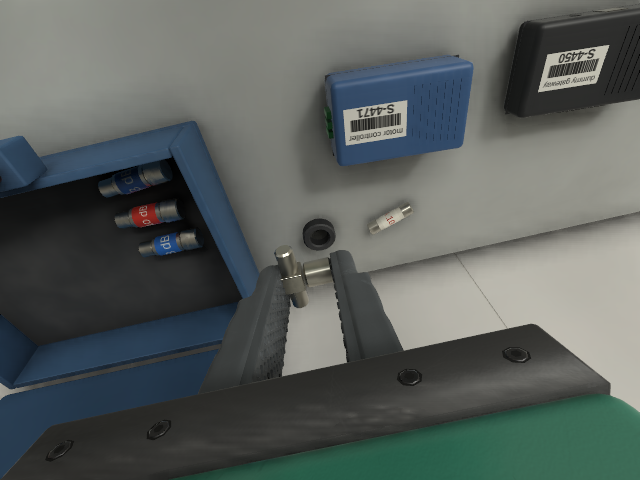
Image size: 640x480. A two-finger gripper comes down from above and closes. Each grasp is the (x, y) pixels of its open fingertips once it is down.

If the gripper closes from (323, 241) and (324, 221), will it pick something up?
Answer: No

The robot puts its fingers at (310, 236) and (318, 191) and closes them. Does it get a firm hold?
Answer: No

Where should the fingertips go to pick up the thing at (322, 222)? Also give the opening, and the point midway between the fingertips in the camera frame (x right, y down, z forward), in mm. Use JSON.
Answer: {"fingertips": [[294, 236], [343, 227]], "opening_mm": 56, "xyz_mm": [-1, -9, 370]}

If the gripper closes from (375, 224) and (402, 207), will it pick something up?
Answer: No

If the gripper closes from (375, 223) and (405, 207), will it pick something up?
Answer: No

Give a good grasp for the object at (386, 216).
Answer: [[382, 204], [395, 226]]

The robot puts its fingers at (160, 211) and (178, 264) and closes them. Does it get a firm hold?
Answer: No

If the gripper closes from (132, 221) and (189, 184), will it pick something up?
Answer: No

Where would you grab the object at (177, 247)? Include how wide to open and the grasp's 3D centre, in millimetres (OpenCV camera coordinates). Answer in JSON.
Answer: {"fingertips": [[137, 246], [208, 233]], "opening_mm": 74, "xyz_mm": [-150, 0, 339]}

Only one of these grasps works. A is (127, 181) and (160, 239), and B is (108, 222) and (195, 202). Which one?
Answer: B

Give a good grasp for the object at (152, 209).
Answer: [[143, 195], [161, 226]]

